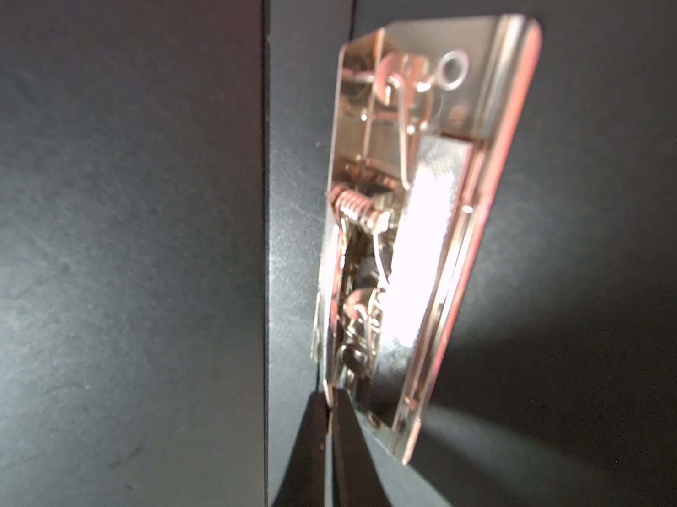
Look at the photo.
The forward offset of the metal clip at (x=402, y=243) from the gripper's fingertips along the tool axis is 0.009 m.
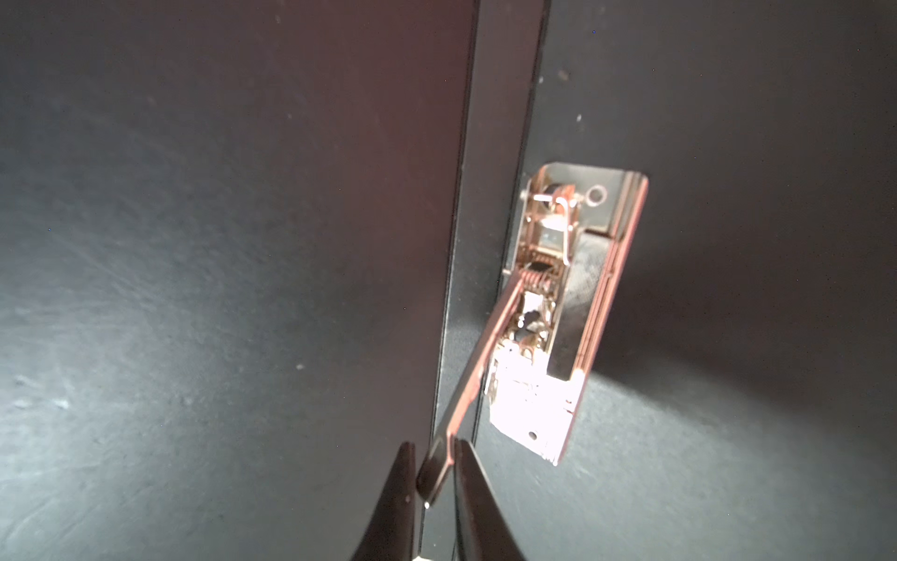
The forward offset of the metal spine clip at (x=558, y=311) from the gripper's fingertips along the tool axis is 0.027 m.
